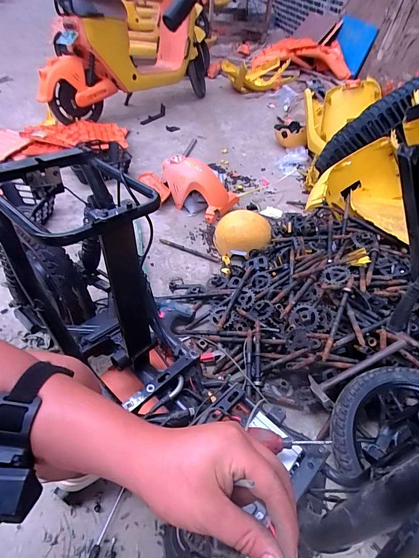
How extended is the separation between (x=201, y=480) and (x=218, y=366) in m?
0.738

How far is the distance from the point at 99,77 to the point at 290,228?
1620mm

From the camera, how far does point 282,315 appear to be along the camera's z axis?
100.6 cm

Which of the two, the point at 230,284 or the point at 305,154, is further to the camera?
the point at 305,154

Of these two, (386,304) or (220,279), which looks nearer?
(386,304)

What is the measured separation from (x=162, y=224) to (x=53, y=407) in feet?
4.269

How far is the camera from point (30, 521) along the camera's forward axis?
705 millimetres

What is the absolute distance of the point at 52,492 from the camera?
28.94 inches

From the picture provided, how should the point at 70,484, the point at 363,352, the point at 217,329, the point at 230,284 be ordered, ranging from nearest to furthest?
the point at 70,484 → the point at 363,352 → the point at 217,329 → the point at 230,284

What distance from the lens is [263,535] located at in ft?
0.741

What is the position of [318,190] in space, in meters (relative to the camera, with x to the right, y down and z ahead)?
(0.377, -0.304, 1.128)

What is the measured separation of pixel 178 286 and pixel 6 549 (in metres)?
0.810

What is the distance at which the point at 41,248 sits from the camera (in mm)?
766

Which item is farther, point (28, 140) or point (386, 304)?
point (28, 140)

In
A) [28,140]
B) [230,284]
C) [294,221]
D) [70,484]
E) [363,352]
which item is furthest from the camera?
[28,140]

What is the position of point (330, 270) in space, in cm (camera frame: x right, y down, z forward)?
(38.9, -2.6, 104.8)

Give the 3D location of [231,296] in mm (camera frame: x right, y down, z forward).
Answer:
(75, 60, 1108)

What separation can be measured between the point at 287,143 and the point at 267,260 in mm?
1377

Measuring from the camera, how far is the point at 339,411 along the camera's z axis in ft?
2.613

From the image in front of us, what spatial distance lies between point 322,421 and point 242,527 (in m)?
0.741

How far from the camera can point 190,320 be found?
107.2cm

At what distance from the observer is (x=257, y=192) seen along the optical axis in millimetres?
1757

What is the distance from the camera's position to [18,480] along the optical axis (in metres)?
0.243
